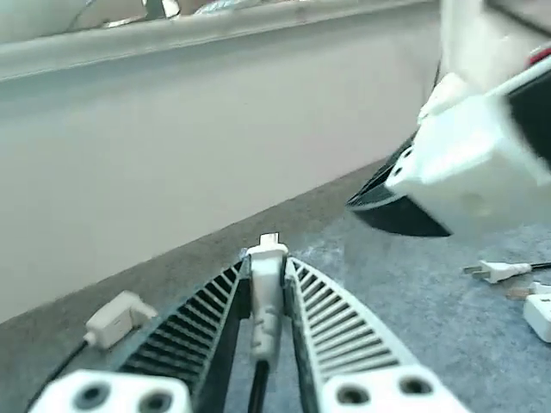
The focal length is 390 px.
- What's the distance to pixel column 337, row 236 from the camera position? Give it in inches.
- 17.3 in.
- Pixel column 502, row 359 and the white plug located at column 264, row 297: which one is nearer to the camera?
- The white plug located at column 264, row 297.
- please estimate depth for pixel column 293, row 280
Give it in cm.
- 11.5 cm.
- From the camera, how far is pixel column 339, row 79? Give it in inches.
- 22.2 in.
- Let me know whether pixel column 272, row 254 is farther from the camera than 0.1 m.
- Yes.
